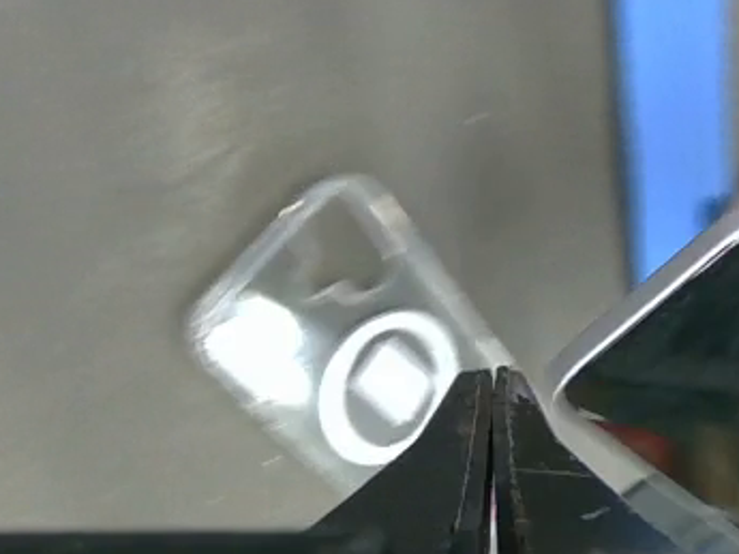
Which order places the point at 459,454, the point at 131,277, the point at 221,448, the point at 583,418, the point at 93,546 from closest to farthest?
1. the point at 93,546
2. the point at 459,454
3. the point at 583,418
4. the point at 131,277
5. the point at 221,448

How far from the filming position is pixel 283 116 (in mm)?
267

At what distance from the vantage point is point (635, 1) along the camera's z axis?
1.112 ft

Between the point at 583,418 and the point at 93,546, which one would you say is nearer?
the point at 93,546

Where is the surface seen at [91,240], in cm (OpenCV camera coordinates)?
(-7.5, -1.0, 24.1)

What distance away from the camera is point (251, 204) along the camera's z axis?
266mm

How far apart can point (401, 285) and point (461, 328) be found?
0.112ft

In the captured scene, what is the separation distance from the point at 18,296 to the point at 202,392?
6.0 cm

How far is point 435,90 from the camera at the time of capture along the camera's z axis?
297mm

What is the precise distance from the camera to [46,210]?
234 millimetres

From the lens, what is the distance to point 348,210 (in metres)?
0.285

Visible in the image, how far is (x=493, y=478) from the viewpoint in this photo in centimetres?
9.7

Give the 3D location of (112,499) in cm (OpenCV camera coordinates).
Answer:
(-7.4, 6.5, 25.5)

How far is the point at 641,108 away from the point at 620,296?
3.31 inches

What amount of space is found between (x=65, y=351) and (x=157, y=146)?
62 millimetres

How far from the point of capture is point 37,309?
23.7 centimetres

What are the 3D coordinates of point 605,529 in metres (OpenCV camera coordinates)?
(0.022, 0.024, 0.077)

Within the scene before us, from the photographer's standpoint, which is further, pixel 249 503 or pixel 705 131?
pixel 705 131

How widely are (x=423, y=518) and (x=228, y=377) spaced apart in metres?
0.193

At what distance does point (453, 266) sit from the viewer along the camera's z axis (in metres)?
0.312

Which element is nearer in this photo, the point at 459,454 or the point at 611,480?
the point at 459,454

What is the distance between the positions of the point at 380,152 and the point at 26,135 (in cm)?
10.9

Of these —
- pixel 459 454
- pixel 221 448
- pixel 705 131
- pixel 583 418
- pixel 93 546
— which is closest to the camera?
pixel 93 546
